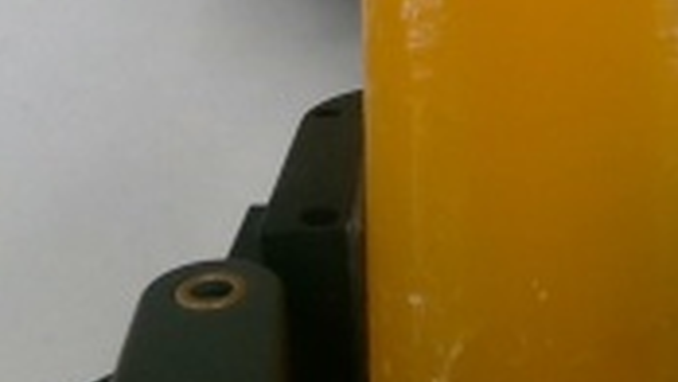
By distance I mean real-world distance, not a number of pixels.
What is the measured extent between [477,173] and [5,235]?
0.675ft

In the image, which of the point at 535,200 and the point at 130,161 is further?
the point at 130,161

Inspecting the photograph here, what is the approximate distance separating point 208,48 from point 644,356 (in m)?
0.204

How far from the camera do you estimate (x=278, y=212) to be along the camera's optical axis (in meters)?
0.087

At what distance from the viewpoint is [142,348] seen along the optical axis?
0.233 ft

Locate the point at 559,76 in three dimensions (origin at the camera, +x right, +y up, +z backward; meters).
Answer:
(0.020, 0.010, -0.074)

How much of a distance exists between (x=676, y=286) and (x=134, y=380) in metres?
0.046

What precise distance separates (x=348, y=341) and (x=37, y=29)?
21.5 centimetres

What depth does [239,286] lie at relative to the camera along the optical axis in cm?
7.9

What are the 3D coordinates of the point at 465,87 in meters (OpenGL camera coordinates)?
(0.012, 0.009, -0.075)

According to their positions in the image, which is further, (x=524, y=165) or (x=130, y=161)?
(x=130, y=161)

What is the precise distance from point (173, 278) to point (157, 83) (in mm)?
184

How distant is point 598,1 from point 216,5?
0.200 m

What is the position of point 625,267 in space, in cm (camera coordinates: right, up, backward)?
(2.6, -0.7, -7.3)

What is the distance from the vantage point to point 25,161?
0.841 feet

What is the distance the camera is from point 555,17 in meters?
0.074

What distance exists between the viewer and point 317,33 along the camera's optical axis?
25.3 centimetres

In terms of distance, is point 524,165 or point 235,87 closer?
point 524,165

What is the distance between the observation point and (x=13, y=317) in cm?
24.4

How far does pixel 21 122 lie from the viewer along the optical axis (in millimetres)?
260

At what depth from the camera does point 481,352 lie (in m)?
0.073
